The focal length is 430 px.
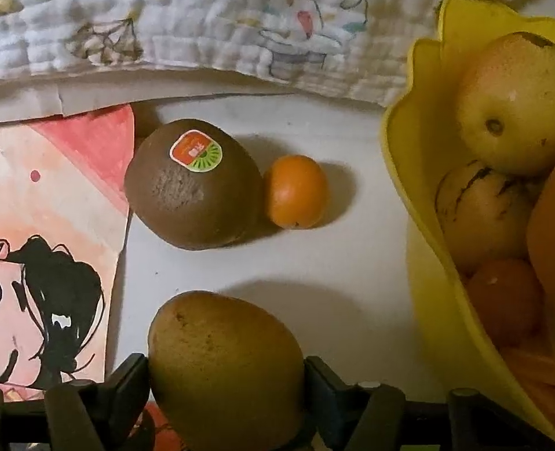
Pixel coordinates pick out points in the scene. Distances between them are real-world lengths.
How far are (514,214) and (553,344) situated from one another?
5.3cm

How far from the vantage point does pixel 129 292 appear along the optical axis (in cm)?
19.4

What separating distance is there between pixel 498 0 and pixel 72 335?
0.251 metres

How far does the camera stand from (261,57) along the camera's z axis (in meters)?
0.173

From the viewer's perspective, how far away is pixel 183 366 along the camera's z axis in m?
0.120

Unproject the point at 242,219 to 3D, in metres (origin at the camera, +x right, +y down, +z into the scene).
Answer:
(-0.015, -0.002, 0.187)

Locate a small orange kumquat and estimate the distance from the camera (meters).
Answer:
(296, 192), 0.195 meters

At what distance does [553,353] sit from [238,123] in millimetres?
190

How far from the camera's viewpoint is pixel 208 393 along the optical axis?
0.385 ft

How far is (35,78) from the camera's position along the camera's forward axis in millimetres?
173

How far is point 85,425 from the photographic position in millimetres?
69

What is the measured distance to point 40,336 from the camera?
17.9 cm

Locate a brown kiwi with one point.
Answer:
[192, 184]

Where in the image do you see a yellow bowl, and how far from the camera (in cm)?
(423,210), 10.3 cm

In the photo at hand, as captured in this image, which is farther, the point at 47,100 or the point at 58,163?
the point at 58,163

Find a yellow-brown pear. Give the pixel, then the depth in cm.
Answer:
(226, 373), 11.8 cm

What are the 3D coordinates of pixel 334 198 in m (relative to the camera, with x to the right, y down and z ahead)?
(0.029, -0.014, 0.222)

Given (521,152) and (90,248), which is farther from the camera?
(90,248)

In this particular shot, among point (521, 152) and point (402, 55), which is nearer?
point (521, 152)

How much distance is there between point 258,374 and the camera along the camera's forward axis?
0.120 m

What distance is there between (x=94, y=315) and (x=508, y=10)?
24.1 centimetres
